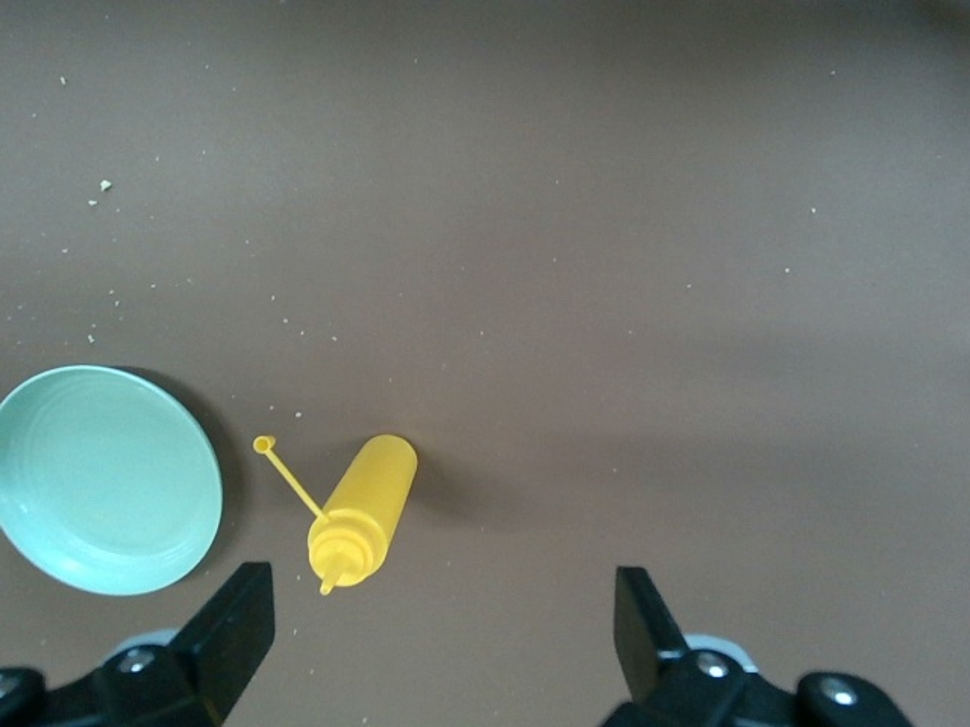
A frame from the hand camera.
Is the yellow plastic squeeze bottle seen at (352, 530) left or right of the gripper, and by how much? (Unit: cm) A rough figure will do. Count right as positive.
-6
Along the line the hand is pointing, how far ahead of the fingertips does the yellow plastic squeeze bottle seen at (352, 530) lie? (Unit: cm) A rough figure will do.
16
